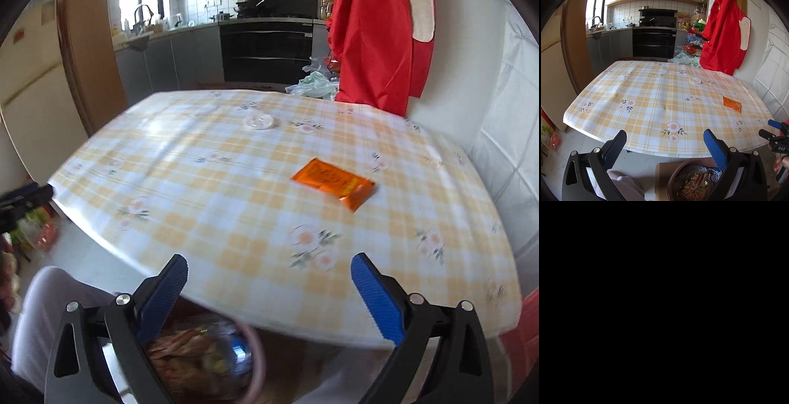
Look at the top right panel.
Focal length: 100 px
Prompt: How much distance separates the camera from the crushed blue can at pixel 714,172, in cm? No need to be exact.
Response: 28 centimetres

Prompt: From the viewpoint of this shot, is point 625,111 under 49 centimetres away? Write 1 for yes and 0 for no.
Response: 1

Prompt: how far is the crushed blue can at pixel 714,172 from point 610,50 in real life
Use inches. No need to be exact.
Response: 82 inches

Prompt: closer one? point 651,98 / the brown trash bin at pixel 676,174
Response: the brown trash bin at pixel 676,174

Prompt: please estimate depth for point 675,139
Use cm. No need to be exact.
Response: 25 centimetres

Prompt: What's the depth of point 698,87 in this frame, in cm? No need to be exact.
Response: 44 centimetres

